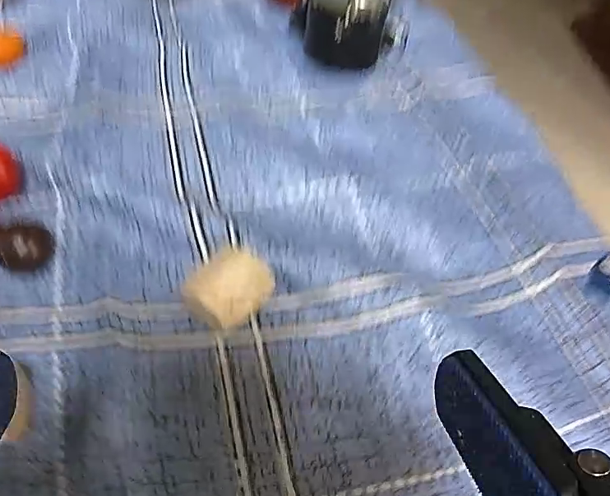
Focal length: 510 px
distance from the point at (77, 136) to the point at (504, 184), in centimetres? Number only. 24.8
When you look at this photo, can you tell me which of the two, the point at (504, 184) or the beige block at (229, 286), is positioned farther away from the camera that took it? point at (504, 184)
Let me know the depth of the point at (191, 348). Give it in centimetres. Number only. 19.9
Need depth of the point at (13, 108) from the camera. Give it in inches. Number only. 10.5
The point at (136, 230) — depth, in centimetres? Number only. 22.8
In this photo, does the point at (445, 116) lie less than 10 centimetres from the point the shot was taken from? nope
